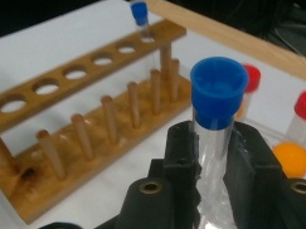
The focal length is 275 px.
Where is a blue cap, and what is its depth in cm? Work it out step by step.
Pixel: (219, 90)
Opposite edges: (219, 57), (219, 129)
Span in pixels = 129 - 57 = 72 px
Actual span: about 1.9 cm
Depth = focal length * actual span / span in pixels = 275 * 1.9 / 72 = 7.3 cm
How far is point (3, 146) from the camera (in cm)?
22.8
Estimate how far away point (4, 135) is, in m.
0.31
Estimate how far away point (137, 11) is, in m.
0.26
